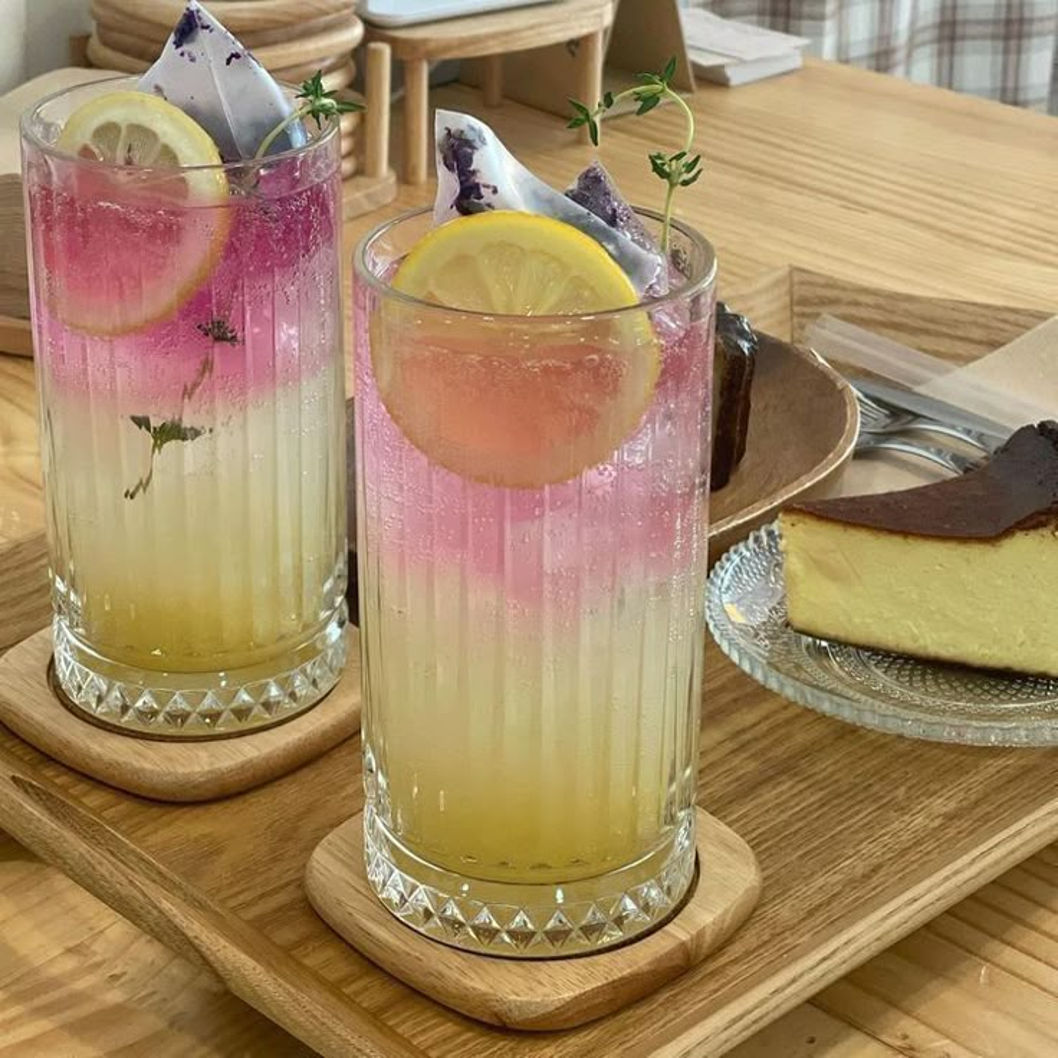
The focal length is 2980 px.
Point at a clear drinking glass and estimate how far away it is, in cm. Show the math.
Pixel: (534, 610)
Opposite edges: (424, 213), (534, 955)
Span in the image = √((534 - 424)² + (955 - 213)²) = 750 px
Actual span ≈ 15.3 cm
Depth = focal length · actual span / span in the image = 2980 · 15.3 / 750 = 60.8 cm
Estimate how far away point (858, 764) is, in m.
0.709
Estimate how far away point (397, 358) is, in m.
0.584
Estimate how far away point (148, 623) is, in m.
0.694
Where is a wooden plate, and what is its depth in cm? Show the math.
Pixel: (787, 443)
Opposite edges: (712, 561), (821, 362)
Span in the image = √((821 - 712)² + (561 - 362)²) = 227 px
Actual span ≈ 6.7 cm
Depth = focal length · actual span / span in the image = 2980 · 6.7 / 227 = 88.0 cm
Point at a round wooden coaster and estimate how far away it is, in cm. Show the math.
Pixel: (538, 978)
Opposite edges: (344, 939), (745, 917)
Span in the image = √((745 - 344)² + (939 - 917)²) = 402 px
Actual span ≈ 8.4 cm
Depth = focal length · actual span / span in the image = 2980 · 8.4 / 402 = 62.3 cm
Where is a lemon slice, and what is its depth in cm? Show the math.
Pixel: (515, 360)
Opposite edges: (403, 262), (624, 437)
Span in the image = √((624 - 403)² + (437 - 262)²) = 282 px
Actual span ≈ 5.5 cm
Depth = focal length · actual span / span in the image = 2980 · 5.5 / 282 = 58.1 cm
